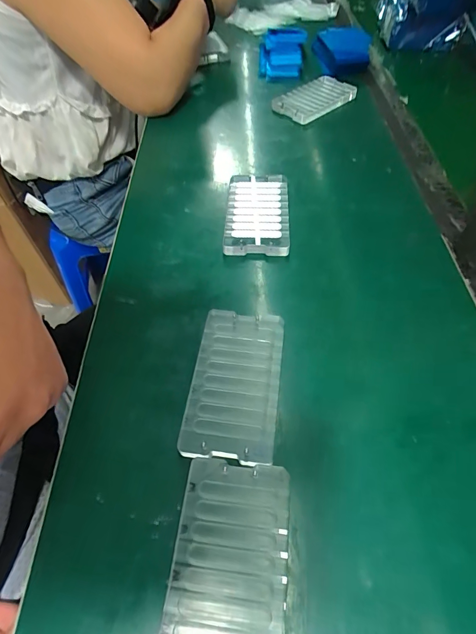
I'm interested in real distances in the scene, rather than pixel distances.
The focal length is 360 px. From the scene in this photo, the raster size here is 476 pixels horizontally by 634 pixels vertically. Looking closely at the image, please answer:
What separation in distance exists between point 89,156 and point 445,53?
2.267ft

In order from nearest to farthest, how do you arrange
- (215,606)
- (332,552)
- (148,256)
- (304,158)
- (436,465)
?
(215,606) < (332,552) < (436,465) < (148,256) < (304,158)

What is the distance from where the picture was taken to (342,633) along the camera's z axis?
0.203m

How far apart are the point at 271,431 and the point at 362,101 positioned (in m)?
0.555

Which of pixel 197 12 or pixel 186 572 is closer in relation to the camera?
pixel 186 572

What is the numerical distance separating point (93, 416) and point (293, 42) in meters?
0.660

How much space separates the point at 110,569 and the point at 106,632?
0.030 metres

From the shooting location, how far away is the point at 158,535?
0.760ft

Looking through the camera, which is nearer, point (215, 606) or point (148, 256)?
point (215, 606)

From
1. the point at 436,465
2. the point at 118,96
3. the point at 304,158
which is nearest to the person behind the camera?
the point at 436,465

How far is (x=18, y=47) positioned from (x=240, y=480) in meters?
0.662

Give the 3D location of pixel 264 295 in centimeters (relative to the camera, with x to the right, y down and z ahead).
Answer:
(2.5, -2.0, 34.4)

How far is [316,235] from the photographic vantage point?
386mm

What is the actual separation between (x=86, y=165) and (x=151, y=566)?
630mm

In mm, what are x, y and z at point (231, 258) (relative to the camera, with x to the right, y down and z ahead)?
(-7, -61, 373)

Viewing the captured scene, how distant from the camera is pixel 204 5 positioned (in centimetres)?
52.5

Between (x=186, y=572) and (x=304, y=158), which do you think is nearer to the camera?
(x=186, y=572)

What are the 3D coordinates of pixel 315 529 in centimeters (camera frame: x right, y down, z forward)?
(4.9, 13.5, 23.0)

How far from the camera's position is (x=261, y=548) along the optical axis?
217 millimetres

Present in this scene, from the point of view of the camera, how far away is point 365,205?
40.8 cm

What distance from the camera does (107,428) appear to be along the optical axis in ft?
0.901

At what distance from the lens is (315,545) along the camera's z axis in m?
0.225

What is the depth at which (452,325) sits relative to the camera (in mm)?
317
